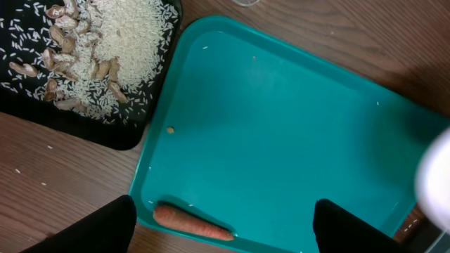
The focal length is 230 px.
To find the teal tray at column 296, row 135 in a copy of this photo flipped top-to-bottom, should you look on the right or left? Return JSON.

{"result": "right"}

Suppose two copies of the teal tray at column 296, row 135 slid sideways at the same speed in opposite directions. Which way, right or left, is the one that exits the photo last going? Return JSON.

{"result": "left"}

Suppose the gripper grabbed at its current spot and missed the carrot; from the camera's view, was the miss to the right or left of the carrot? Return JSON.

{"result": "right"}

